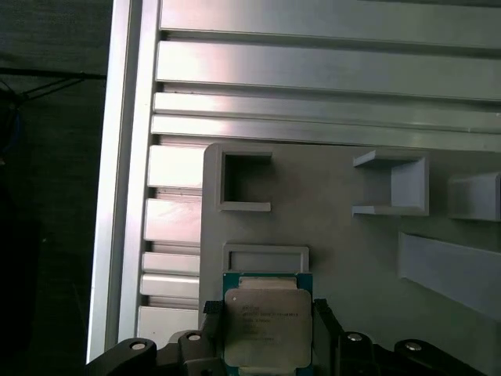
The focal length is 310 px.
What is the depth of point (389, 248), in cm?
22.0
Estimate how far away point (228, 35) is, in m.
0.236
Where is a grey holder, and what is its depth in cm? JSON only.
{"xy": [395, 174], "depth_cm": 21.5}
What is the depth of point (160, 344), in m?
0.226
